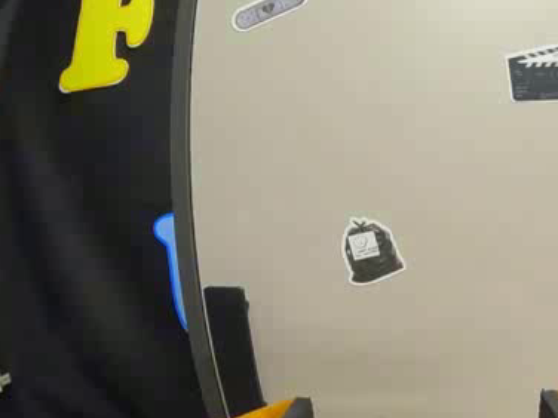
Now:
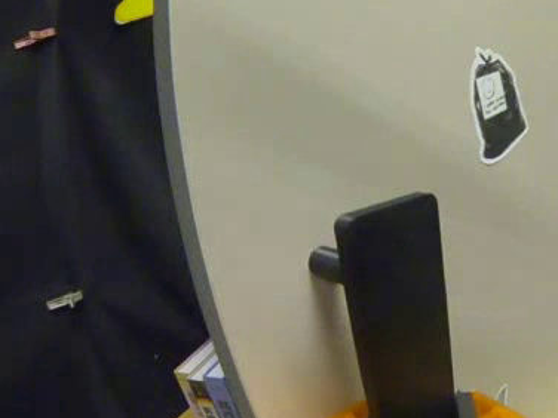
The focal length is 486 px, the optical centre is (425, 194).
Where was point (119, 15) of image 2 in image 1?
[64, 82]
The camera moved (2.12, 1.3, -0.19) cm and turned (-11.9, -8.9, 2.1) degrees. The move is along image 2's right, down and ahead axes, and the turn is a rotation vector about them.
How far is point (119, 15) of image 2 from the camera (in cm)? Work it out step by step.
Same point in image 1: (64, 82)
Lens distortion: too large to triangulate
Depth ≈ 82.2 cm
